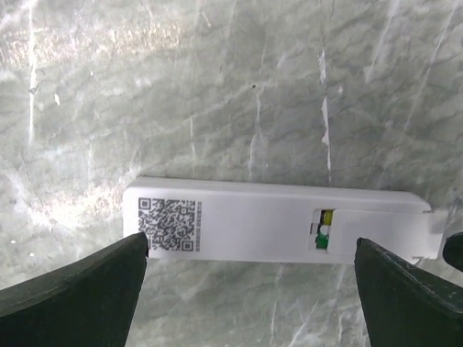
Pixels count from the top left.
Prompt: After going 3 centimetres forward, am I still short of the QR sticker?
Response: Nope.

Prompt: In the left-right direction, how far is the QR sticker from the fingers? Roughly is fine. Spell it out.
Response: Left by four centimetres.

